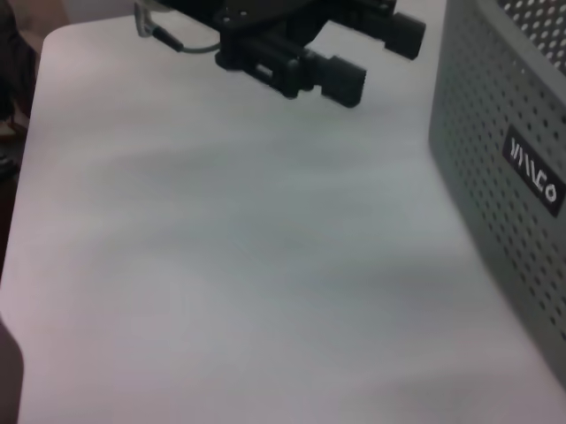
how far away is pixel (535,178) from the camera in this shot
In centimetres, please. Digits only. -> 27.8
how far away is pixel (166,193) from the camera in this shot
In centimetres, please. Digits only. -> 42.2
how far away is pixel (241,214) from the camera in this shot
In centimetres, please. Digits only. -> 40.3
